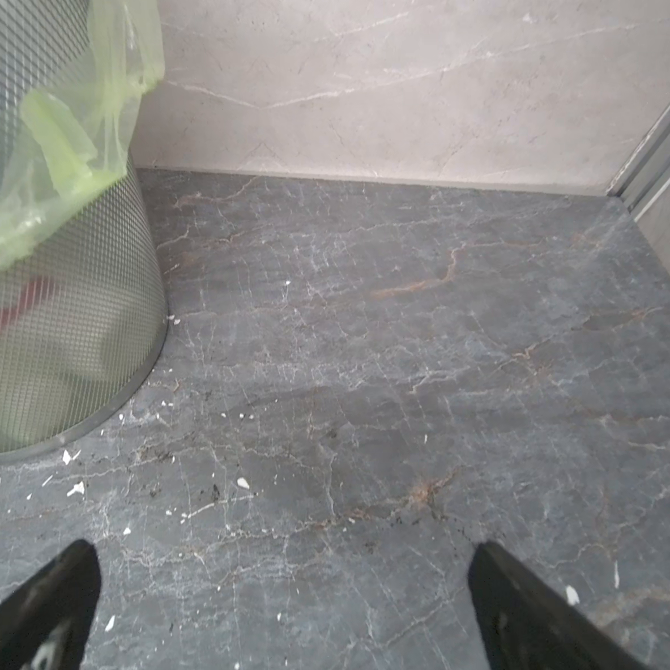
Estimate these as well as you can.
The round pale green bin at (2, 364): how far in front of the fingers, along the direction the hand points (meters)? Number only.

0.114

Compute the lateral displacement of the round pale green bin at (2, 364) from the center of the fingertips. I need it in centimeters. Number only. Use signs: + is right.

-14.7

